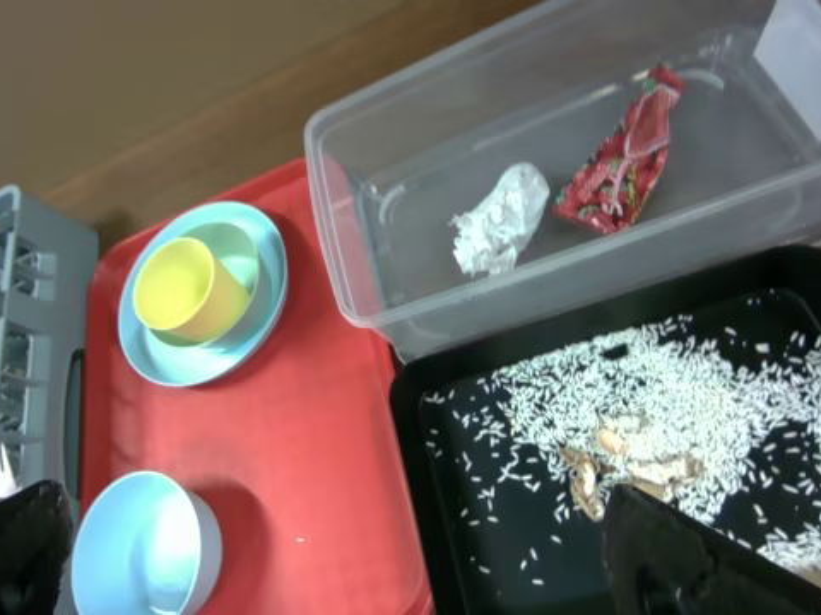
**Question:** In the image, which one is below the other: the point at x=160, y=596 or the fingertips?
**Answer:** the point at x=160, y=596

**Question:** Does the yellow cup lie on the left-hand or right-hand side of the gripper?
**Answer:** left

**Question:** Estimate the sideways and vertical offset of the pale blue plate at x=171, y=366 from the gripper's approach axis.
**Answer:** left by 0.151 meters, then down by 0.189 meters

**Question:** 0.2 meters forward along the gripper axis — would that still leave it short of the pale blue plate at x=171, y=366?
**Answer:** yes

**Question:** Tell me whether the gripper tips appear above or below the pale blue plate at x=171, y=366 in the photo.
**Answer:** below

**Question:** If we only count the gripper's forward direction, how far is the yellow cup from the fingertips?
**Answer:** 0.306 meters

